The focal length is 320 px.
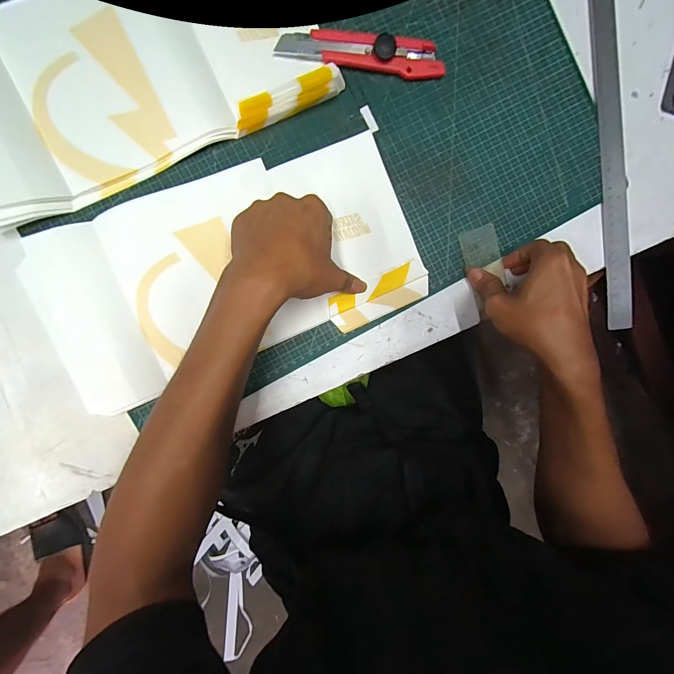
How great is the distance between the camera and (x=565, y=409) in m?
0.280

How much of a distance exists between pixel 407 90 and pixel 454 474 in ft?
1.466

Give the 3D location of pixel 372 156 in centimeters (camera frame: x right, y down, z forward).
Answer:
(3.7, -18.6, 33.3)

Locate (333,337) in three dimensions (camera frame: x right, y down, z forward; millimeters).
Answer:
(-4, 0, 340)

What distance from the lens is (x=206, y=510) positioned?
0.833 ft

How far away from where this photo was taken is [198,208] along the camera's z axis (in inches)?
12.51

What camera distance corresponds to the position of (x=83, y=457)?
32.3 centimetres

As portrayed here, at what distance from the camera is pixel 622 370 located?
3.811 feet

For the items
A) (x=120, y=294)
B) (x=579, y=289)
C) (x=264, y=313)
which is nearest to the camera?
(x=264, y=313)

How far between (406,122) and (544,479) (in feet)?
1.306

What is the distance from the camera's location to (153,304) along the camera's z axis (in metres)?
0.305

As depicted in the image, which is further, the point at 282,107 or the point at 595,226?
the point at 595,226

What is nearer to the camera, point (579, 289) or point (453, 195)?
point (579, 289)

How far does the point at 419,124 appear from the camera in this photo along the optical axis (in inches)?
13.60

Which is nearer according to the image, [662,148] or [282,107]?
[282,107]

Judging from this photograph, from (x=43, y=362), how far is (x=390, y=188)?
15.01 inches

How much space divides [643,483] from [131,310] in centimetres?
149.8

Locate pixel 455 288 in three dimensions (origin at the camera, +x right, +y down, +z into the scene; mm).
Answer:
(131, -54, 357)

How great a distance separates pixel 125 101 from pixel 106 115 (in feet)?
0.074

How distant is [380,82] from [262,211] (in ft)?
0.682

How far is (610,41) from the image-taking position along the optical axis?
1.216 feet

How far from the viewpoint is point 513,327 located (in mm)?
291

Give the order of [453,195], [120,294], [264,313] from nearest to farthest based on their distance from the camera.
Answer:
1. [264,313]
2. [120,294]
3. [453,195]
